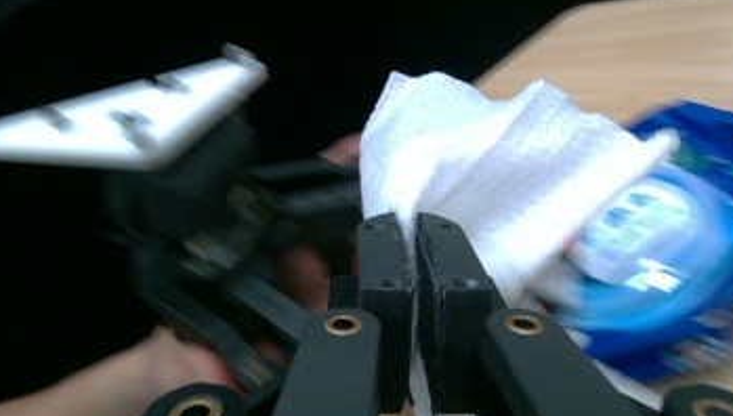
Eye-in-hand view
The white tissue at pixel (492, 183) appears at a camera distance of 117 millimeters.
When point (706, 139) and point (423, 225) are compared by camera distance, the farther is point (706, 139).
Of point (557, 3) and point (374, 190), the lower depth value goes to point (374, 190).
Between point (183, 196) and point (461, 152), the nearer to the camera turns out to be point (461, 152).
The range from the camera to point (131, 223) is 150 millimeters.
